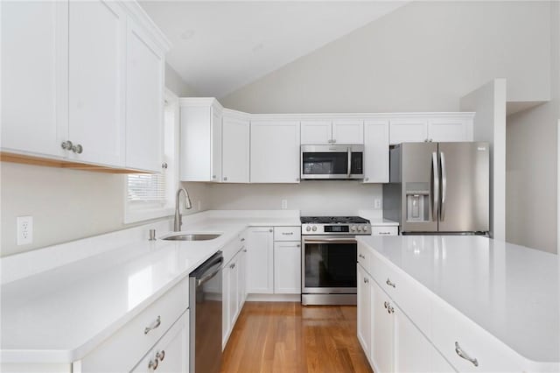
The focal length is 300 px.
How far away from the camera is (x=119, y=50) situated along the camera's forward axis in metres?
1.45

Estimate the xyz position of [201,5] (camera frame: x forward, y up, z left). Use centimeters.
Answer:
(232, 141, 61)

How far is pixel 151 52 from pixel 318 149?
2.23m

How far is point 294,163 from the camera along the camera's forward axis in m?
3.76

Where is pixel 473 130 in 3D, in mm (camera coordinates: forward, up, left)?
(3689, 687, -2398)

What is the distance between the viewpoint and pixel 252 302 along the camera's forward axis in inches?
138

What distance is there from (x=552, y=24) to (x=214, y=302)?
209 inches

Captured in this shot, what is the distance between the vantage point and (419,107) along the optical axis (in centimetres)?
412

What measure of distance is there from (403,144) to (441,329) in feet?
8.50

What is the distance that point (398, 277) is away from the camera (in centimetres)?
150

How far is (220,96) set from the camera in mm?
4137

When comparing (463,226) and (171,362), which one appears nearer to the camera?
(171,362)

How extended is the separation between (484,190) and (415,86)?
5.53 ft

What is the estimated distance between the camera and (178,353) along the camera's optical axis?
140 cm

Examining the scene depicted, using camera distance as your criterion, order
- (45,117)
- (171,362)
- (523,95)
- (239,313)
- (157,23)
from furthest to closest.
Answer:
(523,95) > (239,313) > (157,23) > (171,362) > (45,117)

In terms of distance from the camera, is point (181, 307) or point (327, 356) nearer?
point (181, 307)

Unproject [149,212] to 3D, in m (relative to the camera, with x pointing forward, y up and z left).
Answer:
(2.37, -0.21, 1.04)

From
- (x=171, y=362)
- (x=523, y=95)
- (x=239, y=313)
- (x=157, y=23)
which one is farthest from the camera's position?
(x=523, y=95)

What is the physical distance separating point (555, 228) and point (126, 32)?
483 centimetres

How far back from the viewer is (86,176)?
1.65 meters

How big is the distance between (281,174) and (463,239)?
2.16 m

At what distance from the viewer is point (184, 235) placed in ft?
8.32

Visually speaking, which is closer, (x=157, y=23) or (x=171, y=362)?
(x=171, y=362)
